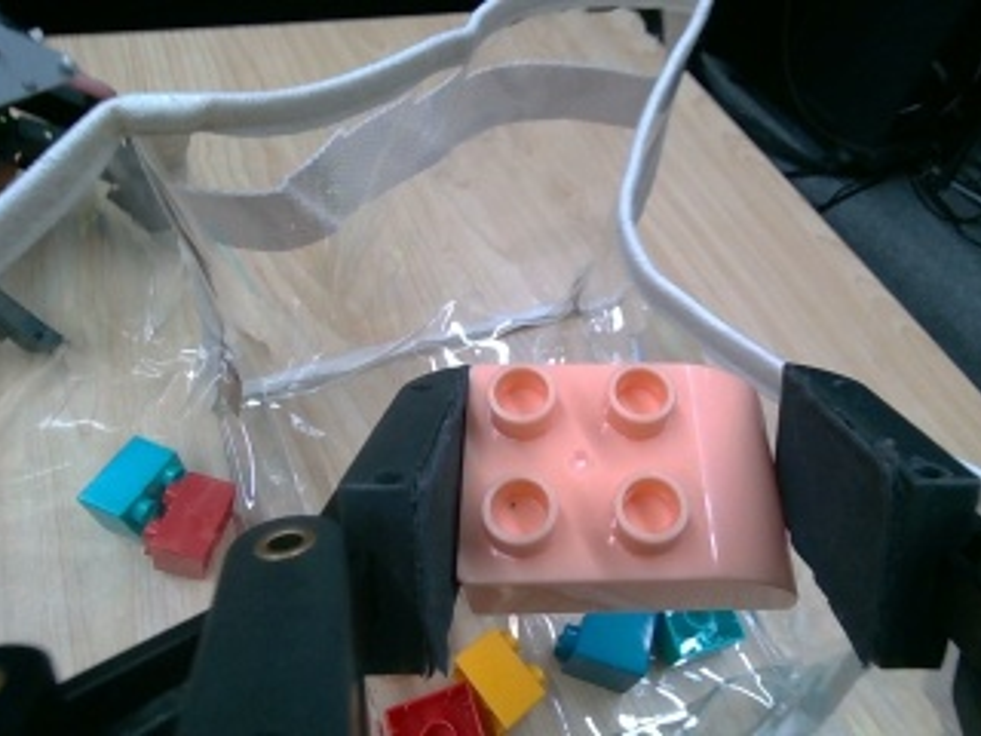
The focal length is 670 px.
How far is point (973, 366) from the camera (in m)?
1.405
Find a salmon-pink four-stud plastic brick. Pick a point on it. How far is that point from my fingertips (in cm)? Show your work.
Where the fingertips would meet: at (625, 407), depth: about 11.2 cm
Salmon-pink four-stud plastic brick: at (620, 501), depth: about 8.6 cm
Forward = object depth - fingertip depth = 8.6 - 11.2 = -2.6 cm
Right of the fingertips: about -0.3 cm
Down from the fingertips: about 1.0 cm
Distance = sqrt(forward^2 + right^2 + down^2) = sqrt((-2.6)^2 + (-0.3)^2 + 1.0^2) = 2.8 cm
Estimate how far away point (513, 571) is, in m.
0.084
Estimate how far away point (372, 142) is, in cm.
20.4
